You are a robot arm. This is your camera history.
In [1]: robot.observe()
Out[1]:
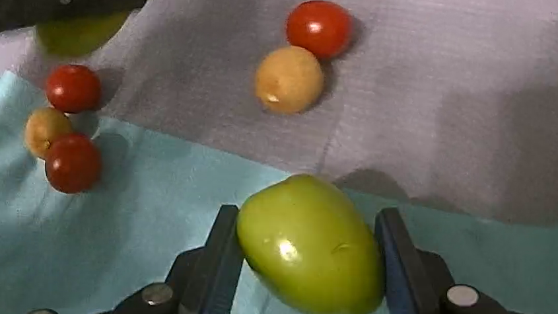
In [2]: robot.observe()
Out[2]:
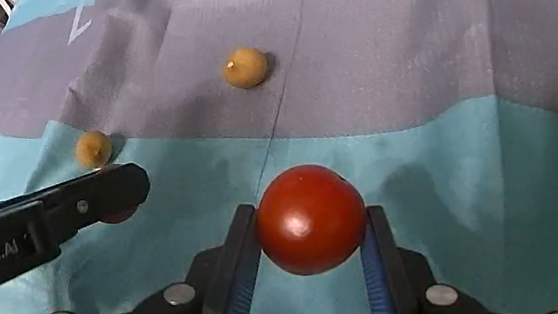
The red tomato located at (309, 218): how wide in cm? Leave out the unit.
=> 3.1
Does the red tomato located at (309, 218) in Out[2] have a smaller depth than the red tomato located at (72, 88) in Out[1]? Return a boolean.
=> true
